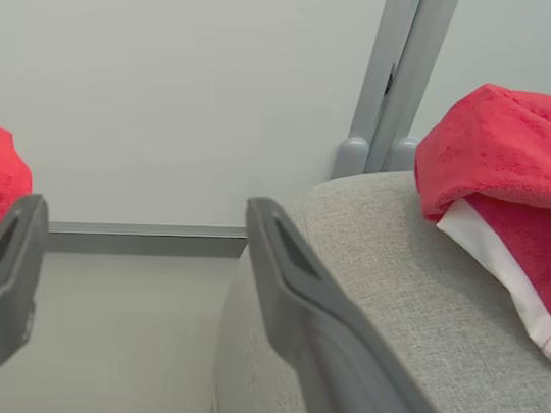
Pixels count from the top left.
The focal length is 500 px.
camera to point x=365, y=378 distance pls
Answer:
75mm
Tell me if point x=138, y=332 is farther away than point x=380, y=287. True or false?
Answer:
True
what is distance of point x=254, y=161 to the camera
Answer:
704mm
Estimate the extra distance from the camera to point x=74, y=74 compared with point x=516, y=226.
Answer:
285mm
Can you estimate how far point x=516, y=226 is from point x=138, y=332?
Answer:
509mm
